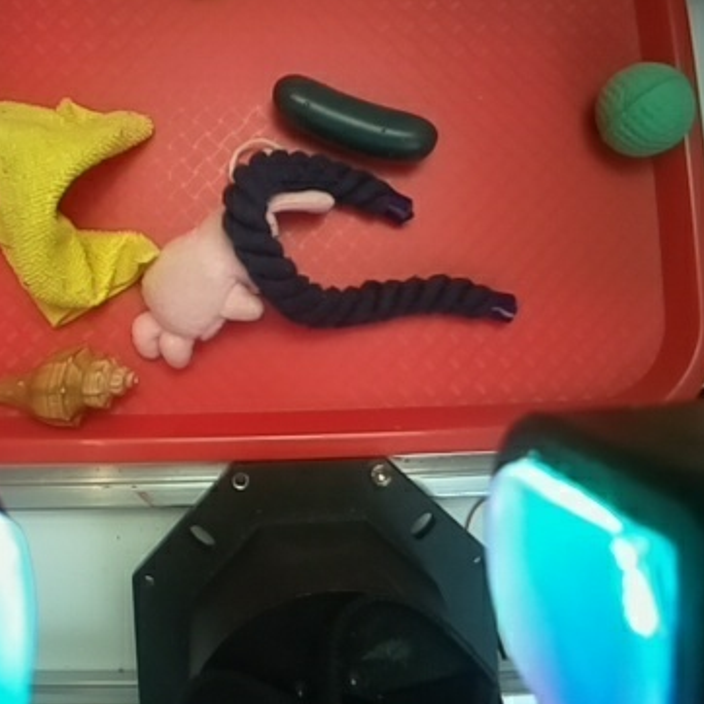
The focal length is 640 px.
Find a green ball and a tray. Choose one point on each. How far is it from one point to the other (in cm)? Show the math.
Green ball: pixel (644, 107), depth ≈ 26.7 cm
Tray: pixel (257, 426), depth ≈ 27.9 cm
Difference in the image plane ≈ 21.6 cm
Depth difference = 27.9 − 26.7 = 1.2 cm
Straight-line distance = √(difference in the image plane² + depth difference²) = √(21.6² + 1.2²) = 21.6 cm
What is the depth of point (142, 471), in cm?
28.7
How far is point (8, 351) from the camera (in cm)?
28.9
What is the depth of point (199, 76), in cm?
29.9
